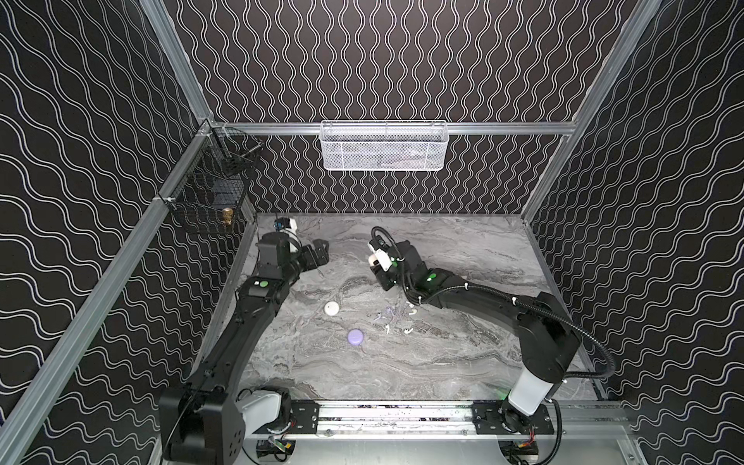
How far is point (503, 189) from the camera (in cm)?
117.0
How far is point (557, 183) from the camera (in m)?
1.069
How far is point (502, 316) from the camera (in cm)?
51.3
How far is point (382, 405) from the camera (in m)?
0.790
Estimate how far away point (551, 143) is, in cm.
100.0
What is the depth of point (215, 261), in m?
1.012
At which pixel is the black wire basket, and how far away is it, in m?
(209, 189), 0.943 m
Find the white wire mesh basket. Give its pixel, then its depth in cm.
(409, 149), 96.3 cm
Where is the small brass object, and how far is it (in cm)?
(228, 212), 83.4 cm
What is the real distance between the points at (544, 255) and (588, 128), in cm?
47.3
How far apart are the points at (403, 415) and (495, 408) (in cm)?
24.9
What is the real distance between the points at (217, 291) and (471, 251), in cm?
95.1
